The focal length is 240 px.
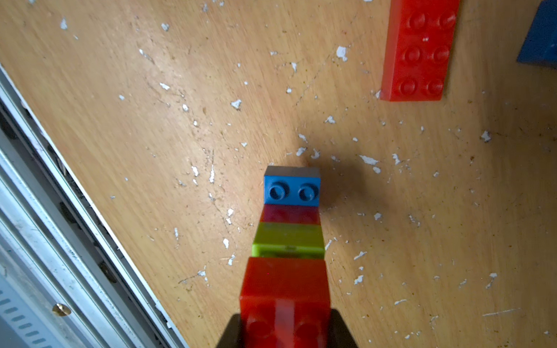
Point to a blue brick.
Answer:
(292, 191)

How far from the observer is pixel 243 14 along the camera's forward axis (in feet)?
0.534

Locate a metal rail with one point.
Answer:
(37, 196)

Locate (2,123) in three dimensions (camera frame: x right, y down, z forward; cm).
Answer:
(-24.3, -4.0, 21.6)

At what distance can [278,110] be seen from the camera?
0.588 ft

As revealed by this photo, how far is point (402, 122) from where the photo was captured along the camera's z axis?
0.576 feet

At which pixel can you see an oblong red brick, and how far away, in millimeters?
(284,291), 80 millimeters

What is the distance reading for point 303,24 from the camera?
0.162 meters

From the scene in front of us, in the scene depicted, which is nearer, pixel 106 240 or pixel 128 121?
pixel 128 121

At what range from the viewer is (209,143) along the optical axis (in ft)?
0.623

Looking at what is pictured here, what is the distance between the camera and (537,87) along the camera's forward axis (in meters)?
0.164

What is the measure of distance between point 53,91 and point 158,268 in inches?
6.29

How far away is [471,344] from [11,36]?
456 millimetres

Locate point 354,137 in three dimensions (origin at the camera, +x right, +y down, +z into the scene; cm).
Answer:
(5.6, -2.4, 18.1)

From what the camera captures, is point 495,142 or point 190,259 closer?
point 495,142

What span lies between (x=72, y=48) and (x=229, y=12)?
0.117 metres

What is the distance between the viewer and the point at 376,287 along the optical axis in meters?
0.219

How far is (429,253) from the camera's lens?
205 mm

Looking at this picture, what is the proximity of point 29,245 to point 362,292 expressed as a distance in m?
0.323

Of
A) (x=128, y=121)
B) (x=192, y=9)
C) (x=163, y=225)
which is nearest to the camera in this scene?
(x=192, y=9)
